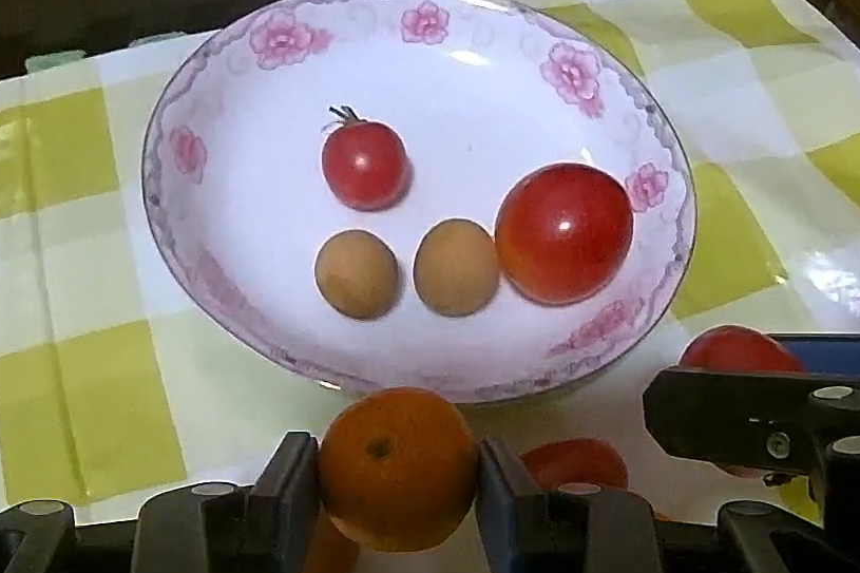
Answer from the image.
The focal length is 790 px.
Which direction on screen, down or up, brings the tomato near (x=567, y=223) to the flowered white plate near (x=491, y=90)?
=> up
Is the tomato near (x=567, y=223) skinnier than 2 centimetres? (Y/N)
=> N
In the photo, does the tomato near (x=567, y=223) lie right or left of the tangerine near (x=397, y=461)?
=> right
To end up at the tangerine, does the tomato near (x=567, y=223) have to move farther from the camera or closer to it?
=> closer
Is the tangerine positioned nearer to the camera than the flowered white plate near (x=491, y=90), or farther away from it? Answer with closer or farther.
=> closer
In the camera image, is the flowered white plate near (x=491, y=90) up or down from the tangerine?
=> up
